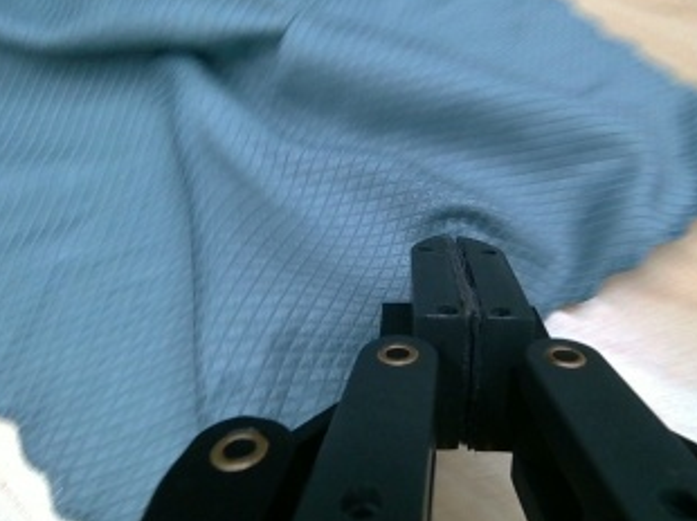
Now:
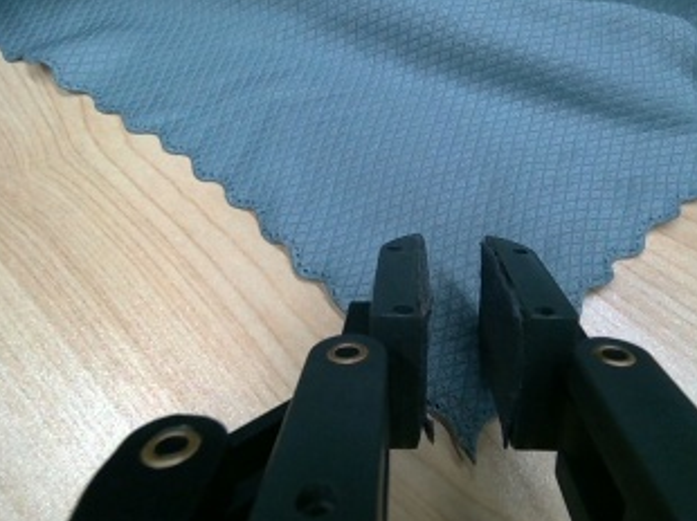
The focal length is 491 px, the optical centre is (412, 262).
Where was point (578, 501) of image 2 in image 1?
on the gripper
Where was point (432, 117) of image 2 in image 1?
[254, 274]
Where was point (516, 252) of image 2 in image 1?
on the gripper
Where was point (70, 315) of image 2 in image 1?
out of view
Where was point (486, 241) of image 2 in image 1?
on the gripper
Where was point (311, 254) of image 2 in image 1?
[87, 481]
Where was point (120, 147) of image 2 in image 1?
out of view
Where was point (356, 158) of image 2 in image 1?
[156, 337]
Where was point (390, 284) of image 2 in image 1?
on the gripper
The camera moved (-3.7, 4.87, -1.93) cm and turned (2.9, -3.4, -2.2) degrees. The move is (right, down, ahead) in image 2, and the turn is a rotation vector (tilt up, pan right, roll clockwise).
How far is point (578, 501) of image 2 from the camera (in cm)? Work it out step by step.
Same point in image 1: it moves with the camera, so can't triangulate
Estimated depth ≈ 6.5 cm
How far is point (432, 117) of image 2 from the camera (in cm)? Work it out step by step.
Same point in image 1: (254, 274)
Lens distortion: small
With the camera's turn undone = (254, 274) rotated by (-2.9, 3.4, 2.2) degrees = (284, 293)
Parallax in y = 293 - 117 = 176 px
Pixels from centre = 293 - 262 = 31 px
Depth = (focal length × move down - pixels from centre × move ahead) / parallax = (491 × 4.87 - 31 × (-1.93)) / 176 = (2391.17 - (-59.83)) / 176 = 2451 / 176 = 13.9 cm
